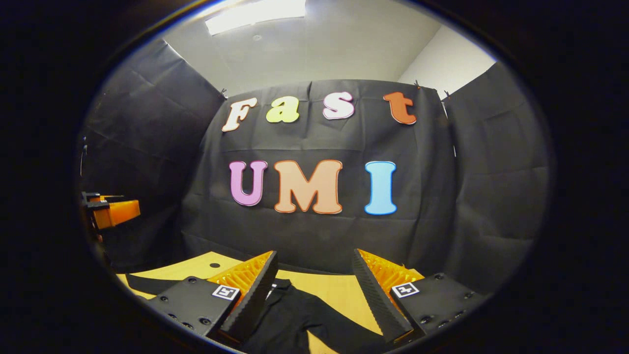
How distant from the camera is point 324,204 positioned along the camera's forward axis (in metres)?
0.819

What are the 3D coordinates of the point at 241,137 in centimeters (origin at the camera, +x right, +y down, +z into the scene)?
(-48.4, -43.2, 98.8)

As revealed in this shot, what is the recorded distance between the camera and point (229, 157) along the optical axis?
0.991 meters

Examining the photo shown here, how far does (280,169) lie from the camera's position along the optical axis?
2.908 ft

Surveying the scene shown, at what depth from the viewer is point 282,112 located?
93.3cm

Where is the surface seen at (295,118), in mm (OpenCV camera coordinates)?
(-100, -521, 906)

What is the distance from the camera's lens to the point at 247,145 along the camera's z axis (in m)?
0.964

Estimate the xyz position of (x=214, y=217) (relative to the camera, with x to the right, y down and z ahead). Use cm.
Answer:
(-67.0, 19.7, 97.4)

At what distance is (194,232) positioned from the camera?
1.000 metres

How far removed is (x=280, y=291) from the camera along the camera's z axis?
0.488 m

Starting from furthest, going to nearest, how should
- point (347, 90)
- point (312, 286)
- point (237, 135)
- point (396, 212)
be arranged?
point (237, 135), point (347, 90), point (396, 212), point (312, 286)

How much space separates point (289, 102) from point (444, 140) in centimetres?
102.0

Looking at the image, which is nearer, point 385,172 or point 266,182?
point 385,172

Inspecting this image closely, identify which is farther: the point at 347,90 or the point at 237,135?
the point at 237,135

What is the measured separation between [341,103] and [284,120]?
0.379 meters

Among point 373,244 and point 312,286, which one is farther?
point 373,244

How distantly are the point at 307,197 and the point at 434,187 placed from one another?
68.2 cm

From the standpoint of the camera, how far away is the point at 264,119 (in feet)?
3.151

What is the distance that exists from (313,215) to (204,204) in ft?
2.688

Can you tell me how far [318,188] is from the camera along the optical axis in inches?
32.69

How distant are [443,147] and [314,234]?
920 millimetres

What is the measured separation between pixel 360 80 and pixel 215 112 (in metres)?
1.157

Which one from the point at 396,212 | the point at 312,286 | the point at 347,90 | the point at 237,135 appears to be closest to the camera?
the point at 312,286
